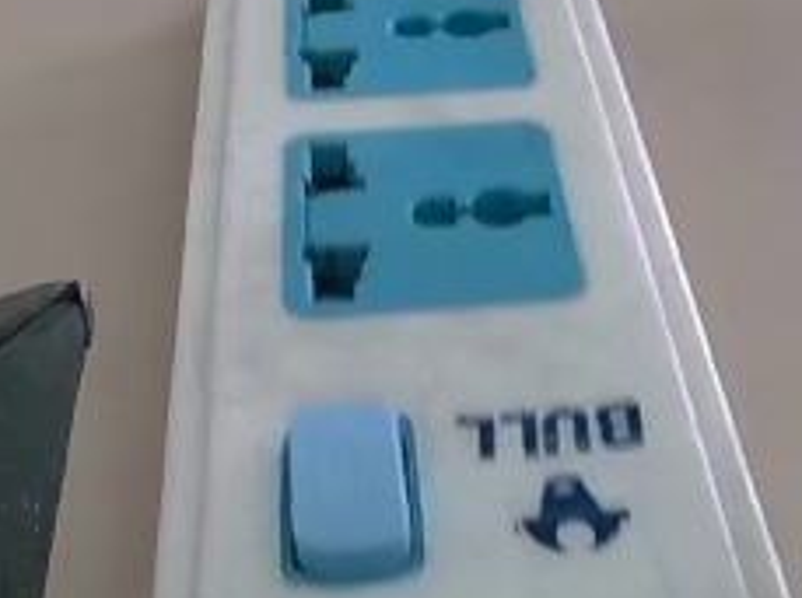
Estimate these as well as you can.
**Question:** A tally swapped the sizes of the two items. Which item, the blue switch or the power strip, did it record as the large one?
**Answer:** The blue switch.

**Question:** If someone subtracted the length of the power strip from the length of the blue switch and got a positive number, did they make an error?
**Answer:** Yes.

